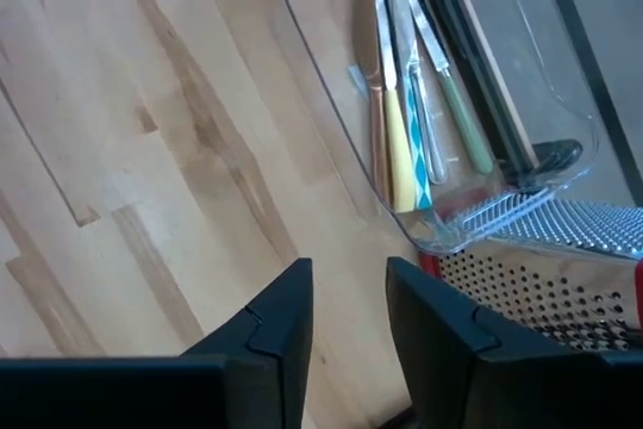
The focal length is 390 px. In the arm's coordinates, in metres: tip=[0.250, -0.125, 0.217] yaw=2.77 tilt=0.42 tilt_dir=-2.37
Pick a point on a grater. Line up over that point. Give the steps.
Grater: at (585, 268)
Spot straight below the gripper: (283, 240)
Gap right in the picture ≈ 0.147 m
Gap up in the picture ≈ -0.008 m
Picture right, in the arm's axes = (cos(yaw), sin(yaw)) = (cos(2.77), sin(2.77)) = (-0.932, 0.363)
Picture up, in the arm's axes = (-sin(yaw), cos(yaw)) = (-0.363, -0.932)
Move = gap right · picture right + gap up · picture up = 0.147 · (-0.932, 0.363) + (-0.008) · (-0.363, -0.932) = (-0.134, 0.061) m
Goal = tip + move = (0.250, -0.125) + (-0.134, 0.061) = (0.116, -0.064) m
Distance to move = √((-0.134)² + 0.061²) = 0.147 m
Already lined up (within 0.02 m)? 0.147 ≥ 0.02, so no
